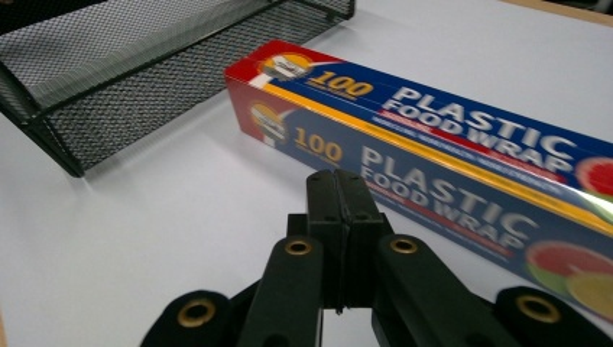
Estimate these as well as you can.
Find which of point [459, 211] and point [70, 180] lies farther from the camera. Point [70, 180]
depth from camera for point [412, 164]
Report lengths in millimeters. 157mm
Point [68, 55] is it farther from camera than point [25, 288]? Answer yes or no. Yes
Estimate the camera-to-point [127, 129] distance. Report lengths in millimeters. 233mm
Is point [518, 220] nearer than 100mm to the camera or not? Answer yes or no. No
